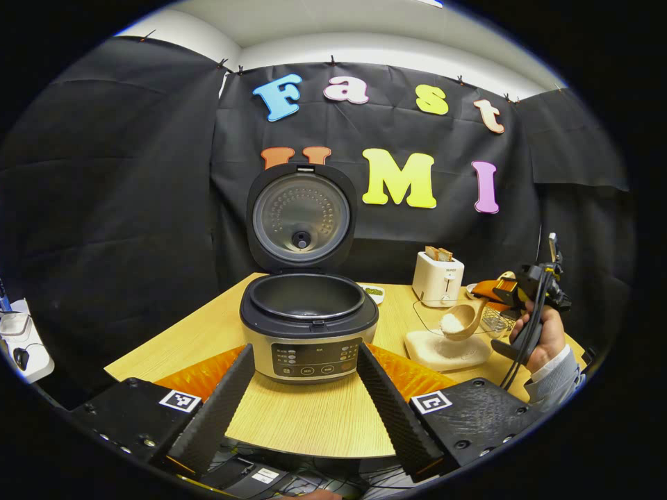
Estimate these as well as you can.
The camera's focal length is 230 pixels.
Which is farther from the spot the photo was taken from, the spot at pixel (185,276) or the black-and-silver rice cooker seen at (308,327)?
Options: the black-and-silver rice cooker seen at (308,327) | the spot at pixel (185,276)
the spot at pixel (185,276)

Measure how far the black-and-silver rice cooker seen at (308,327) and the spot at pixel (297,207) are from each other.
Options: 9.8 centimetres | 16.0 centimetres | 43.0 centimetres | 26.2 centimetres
26.2 centimetres

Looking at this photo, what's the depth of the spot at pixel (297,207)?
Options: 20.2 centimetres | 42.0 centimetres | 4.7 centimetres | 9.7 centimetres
42.0 centimetres

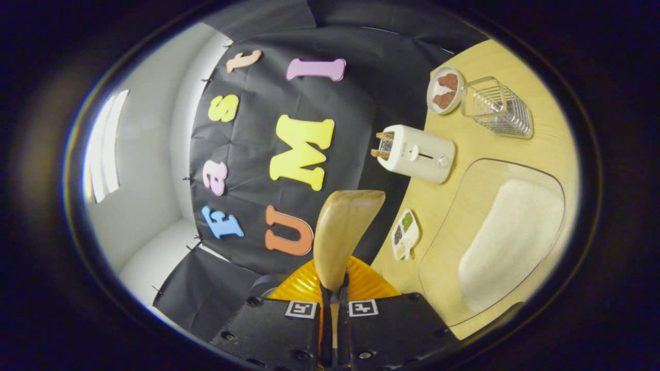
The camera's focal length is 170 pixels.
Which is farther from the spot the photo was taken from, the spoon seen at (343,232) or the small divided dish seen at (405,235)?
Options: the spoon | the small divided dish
the small divided dish

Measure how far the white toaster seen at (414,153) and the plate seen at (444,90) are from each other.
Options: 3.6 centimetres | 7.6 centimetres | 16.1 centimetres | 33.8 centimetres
33.8 centimetres

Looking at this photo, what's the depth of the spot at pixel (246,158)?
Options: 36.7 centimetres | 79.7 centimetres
79.7 centimetres

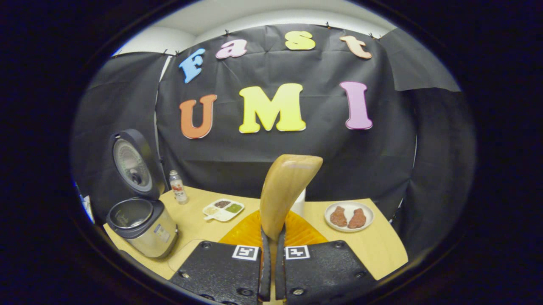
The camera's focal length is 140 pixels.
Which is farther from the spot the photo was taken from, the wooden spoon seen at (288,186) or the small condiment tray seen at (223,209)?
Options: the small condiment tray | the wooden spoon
the small condiment tray

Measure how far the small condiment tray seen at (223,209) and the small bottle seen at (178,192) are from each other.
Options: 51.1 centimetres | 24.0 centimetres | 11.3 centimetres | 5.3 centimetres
24.0 centimetres

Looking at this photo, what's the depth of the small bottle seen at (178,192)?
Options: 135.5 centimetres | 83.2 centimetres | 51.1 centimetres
51.1 centimetres

